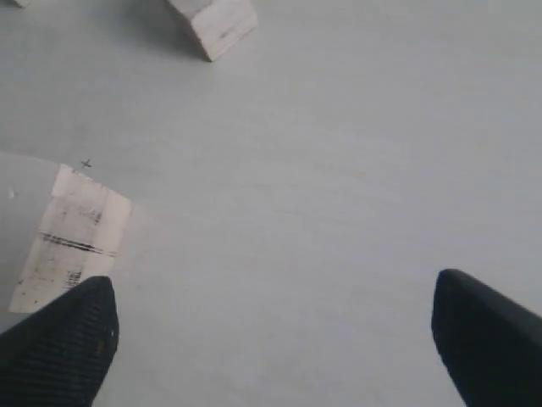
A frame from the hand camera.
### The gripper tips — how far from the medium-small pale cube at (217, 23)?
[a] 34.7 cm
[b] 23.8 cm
b

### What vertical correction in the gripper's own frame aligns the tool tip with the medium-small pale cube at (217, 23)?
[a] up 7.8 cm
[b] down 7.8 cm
a

